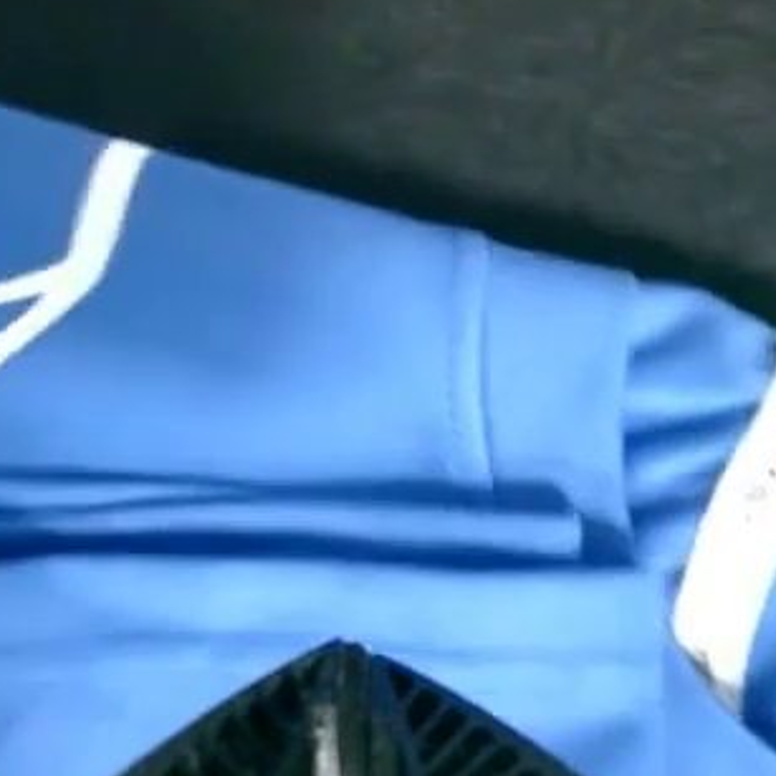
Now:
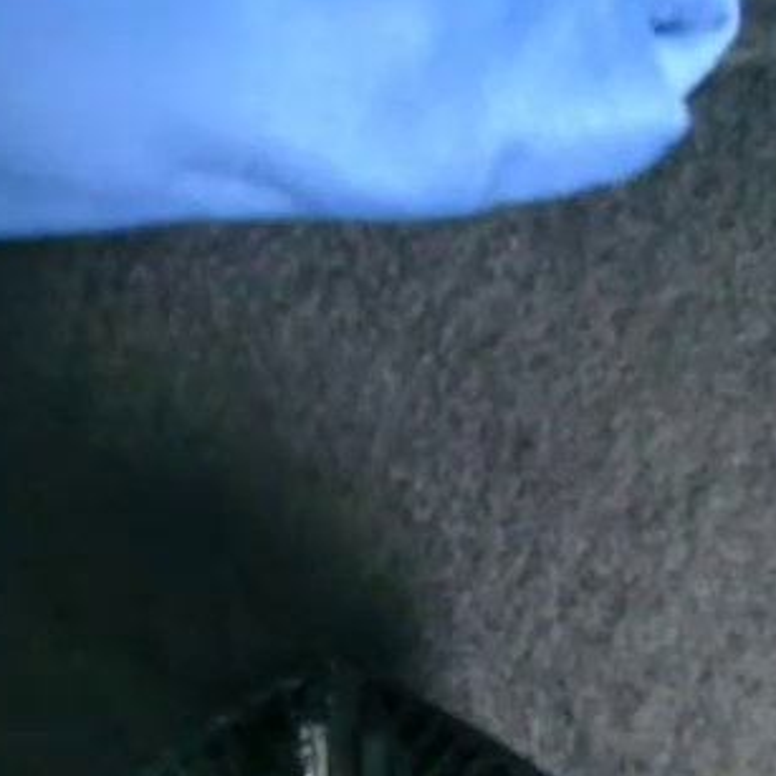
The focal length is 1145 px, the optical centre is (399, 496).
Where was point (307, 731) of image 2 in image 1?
on the gripper
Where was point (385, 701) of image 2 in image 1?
on the gripper
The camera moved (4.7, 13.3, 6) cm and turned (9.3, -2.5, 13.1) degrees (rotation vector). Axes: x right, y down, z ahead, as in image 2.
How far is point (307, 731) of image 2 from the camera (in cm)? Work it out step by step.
In image 1: it moves with the camera, so can't triangulate
Depth by eye ≈ 11.4 cm
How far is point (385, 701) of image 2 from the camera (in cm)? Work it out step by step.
In image 1: it moves with the camera, so can't triangulate
Depth by eye ≈ 11.8 cm
